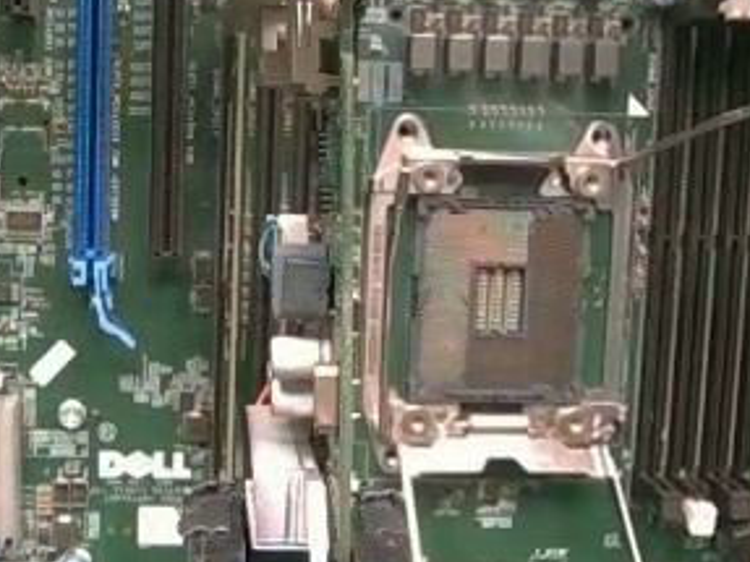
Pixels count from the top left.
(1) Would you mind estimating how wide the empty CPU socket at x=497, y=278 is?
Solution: 49 mm
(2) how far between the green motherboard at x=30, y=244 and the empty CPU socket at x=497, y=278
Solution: 133 mm
